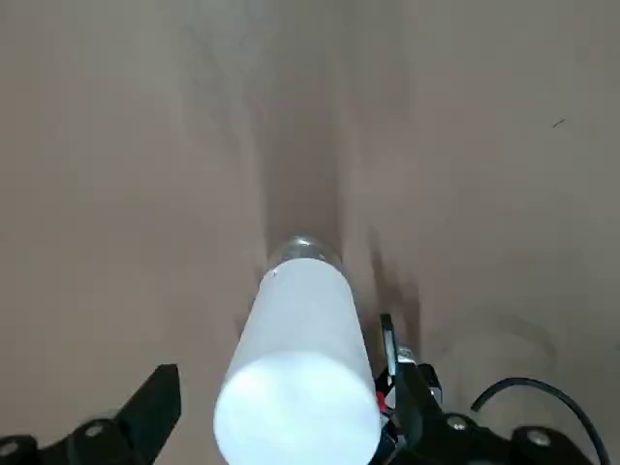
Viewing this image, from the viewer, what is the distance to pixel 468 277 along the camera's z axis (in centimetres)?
30.9

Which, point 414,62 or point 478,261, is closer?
point 414,62

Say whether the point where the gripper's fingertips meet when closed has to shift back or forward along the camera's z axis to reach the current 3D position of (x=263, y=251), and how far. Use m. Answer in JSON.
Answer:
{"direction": "forward", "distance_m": 0.149}

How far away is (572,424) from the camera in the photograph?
34.1 centimetres

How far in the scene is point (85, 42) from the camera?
26.8 centimetres

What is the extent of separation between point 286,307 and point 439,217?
0.183 metres

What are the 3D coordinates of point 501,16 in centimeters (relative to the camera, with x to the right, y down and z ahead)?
(13.5, -15.5, 26.5)

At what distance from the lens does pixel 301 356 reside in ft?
0.413

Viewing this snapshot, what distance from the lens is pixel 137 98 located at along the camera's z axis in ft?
0.908

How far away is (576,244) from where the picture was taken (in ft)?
0.995

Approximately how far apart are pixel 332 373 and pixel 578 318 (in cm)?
29.4

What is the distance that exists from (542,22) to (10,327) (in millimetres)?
485

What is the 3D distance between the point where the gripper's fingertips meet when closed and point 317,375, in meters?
0.033

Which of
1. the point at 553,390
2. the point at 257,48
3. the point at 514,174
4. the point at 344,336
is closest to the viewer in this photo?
the point at 344,336

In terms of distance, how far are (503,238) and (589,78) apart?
131mm

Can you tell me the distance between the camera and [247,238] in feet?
0.990

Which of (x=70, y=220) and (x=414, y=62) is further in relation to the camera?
(x=70, y=220)

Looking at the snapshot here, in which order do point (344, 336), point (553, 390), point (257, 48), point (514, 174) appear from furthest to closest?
point (553, 390) → point (514, 174) → point (257, 48) → point (344, 336)

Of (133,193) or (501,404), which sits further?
(501,404)

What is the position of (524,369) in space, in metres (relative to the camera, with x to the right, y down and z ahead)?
(0.189, 0.120, 0.329)

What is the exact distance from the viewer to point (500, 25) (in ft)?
0.873

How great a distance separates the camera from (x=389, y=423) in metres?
0.274

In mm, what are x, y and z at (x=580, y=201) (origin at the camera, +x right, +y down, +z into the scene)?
(214, -26, 295)

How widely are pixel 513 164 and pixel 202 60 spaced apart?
0.810 ft

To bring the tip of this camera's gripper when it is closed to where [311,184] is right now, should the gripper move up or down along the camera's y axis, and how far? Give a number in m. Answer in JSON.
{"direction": "up", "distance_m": 0.093}

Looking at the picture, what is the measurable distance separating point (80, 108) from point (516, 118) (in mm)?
327

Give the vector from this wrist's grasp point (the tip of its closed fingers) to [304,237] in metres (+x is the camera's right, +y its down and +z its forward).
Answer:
(0.003, -0.052, 0.142)
